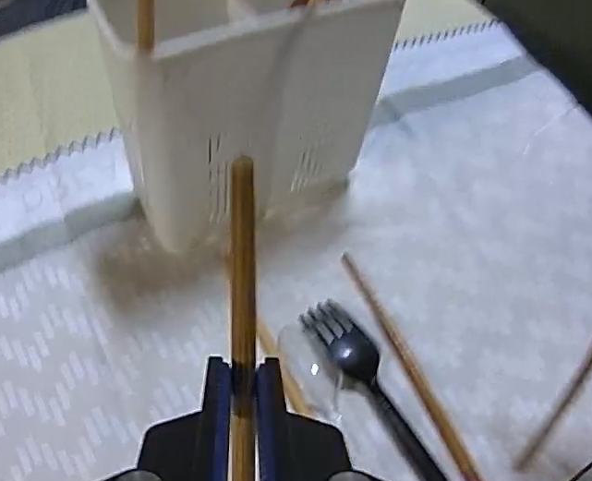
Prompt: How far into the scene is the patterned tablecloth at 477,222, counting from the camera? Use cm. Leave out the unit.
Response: 36.7

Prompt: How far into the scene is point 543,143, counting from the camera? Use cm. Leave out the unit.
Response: 41.6

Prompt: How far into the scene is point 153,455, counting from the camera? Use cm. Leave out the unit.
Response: 8.9

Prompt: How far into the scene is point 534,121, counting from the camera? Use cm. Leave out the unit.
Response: 42.8

